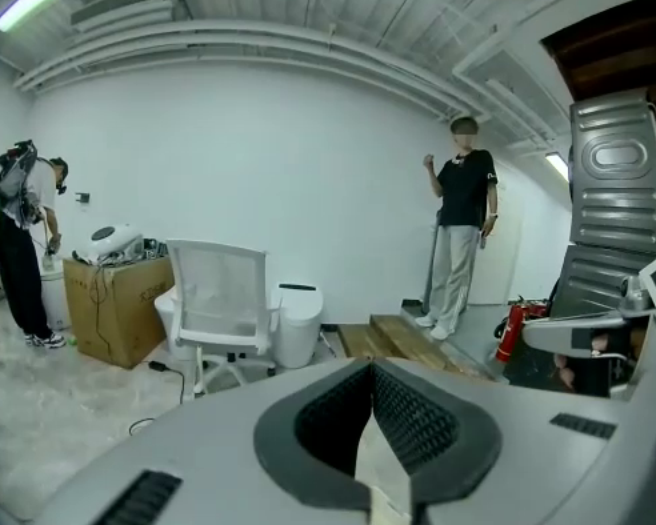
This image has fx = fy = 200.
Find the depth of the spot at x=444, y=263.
147.9 cm.
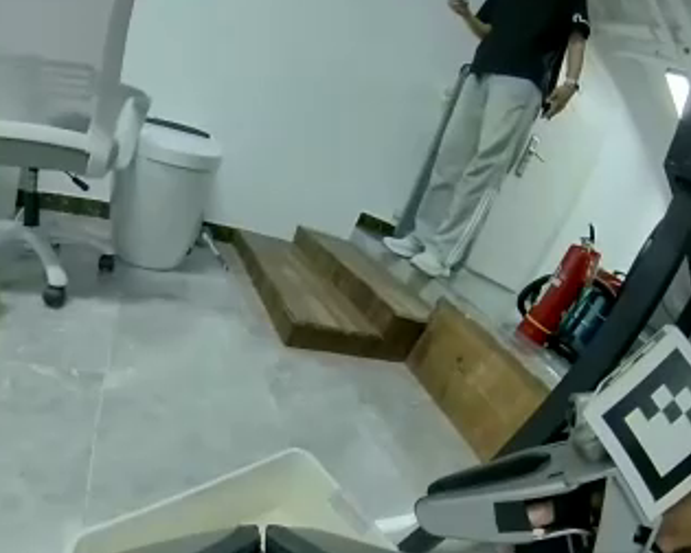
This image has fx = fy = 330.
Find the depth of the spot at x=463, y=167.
155.2 cm.
